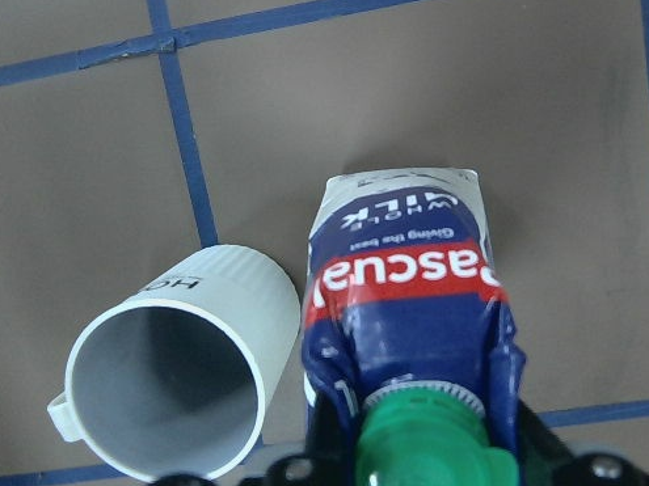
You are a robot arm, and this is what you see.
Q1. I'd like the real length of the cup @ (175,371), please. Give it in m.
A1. 0.115 m

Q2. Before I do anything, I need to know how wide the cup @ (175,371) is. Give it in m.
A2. 0.078 m

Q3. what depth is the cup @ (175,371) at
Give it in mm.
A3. 326 mm

